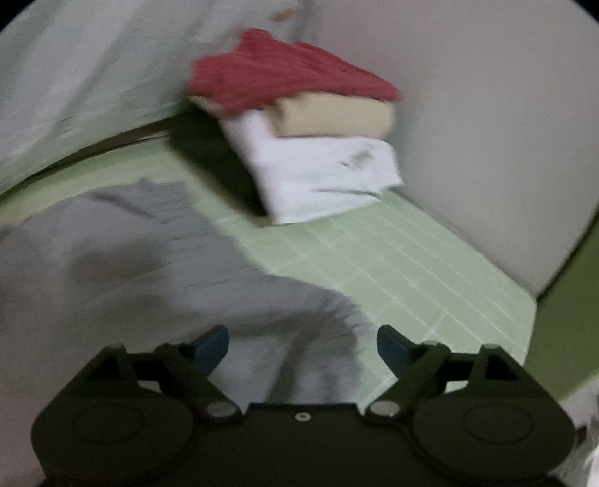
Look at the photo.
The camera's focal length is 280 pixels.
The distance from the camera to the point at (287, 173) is 10.4 inches.
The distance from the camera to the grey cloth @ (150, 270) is 8.3 inches.
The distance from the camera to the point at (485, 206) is 13.4 inches.
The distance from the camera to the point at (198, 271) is 8.7 inches.
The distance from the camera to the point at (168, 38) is 11.6 inches.
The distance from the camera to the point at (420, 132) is 14.8 inches.
